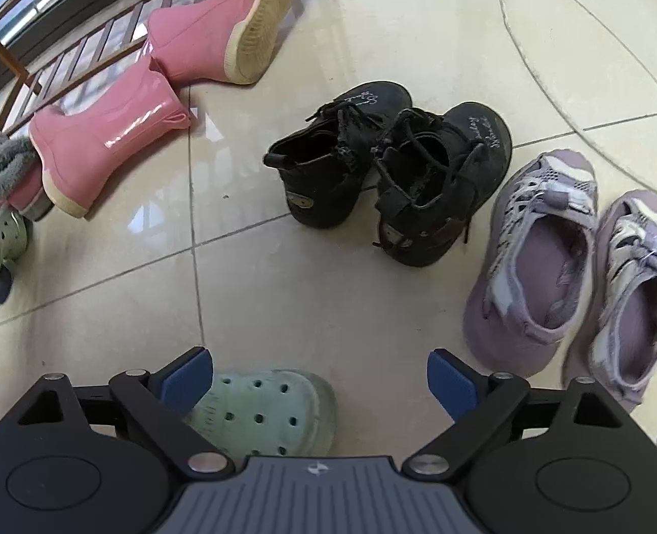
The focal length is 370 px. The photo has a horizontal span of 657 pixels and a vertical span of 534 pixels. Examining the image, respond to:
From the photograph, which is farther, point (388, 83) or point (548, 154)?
point (388, 83)

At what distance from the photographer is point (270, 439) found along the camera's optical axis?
0.23 meters

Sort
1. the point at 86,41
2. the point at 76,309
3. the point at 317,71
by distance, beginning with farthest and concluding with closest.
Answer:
the point at 86,41 → the point at 317,71 → the point at 76,309

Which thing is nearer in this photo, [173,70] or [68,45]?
[173,70]

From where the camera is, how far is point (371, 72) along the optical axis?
1.259 feet

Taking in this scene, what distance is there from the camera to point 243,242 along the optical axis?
0.34m

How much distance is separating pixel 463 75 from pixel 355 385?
336 millimetres

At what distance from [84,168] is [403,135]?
0.35m

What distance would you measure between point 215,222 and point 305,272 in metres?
0.11

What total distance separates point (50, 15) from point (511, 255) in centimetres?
120.2

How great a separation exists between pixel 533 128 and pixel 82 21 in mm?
1117

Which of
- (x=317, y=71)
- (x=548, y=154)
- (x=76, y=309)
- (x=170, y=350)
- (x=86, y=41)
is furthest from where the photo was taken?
(x=86, y=41)

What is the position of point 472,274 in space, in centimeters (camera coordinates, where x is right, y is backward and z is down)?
(11.4, -28.2, 0.6)

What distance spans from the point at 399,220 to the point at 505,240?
0.256 feet

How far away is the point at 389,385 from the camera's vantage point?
0.27 m

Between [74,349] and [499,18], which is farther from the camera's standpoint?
[499,18]

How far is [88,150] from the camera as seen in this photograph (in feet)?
1.18

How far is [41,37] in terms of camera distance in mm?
693

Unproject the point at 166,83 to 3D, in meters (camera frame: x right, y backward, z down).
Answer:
(-0.183, -0.363, -0.208)

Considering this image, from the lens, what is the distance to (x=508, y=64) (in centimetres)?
35.2

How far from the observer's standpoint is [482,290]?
0.831ft

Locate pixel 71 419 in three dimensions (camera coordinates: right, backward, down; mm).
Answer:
(-51, -58, 31)

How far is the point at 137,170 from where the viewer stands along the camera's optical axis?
40.9cm
